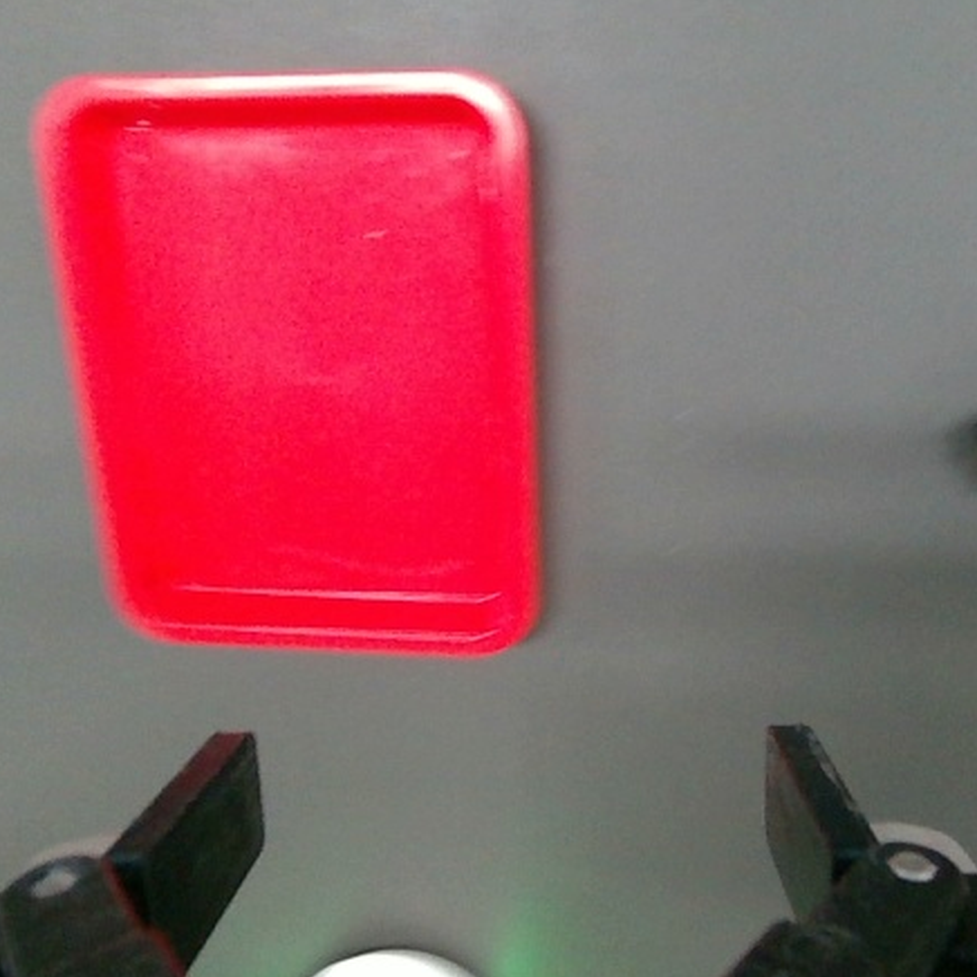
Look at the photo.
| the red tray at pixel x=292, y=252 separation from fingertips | 16 in |
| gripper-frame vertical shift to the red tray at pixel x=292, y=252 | up: 6 in |
